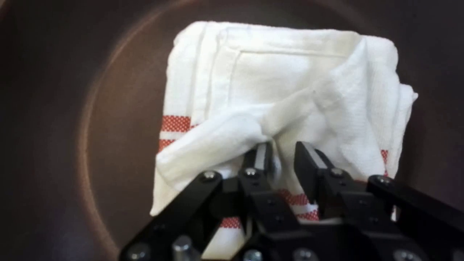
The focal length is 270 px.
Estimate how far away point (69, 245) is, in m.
0.177
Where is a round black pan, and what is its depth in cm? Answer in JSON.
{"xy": [86, 47], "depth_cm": 17.7}
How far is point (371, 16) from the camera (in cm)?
17.8
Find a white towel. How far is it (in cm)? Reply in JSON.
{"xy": [282, 85], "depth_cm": 15.7}
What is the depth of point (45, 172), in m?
0.175
